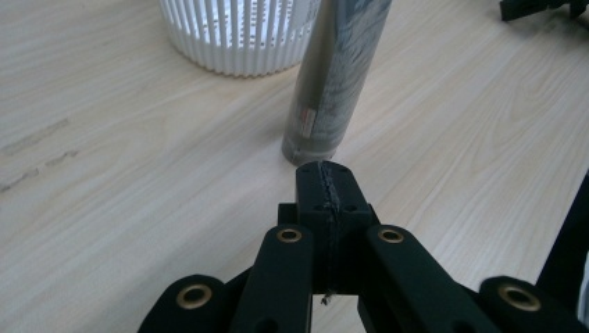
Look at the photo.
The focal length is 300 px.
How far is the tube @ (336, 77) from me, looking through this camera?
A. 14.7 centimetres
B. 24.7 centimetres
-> A
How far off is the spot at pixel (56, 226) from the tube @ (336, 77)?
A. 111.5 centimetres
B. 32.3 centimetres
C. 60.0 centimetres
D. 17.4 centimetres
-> D
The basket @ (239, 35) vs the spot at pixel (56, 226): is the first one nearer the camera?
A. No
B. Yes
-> A
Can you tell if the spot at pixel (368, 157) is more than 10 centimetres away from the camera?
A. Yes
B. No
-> A
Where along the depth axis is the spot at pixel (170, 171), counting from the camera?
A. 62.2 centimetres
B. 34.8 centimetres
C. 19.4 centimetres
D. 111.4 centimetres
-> C
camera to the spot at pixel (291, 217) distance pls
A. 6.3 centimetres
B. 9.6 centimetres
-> B
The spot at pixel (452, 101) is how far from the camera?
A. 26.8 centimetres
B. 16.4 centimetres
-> A
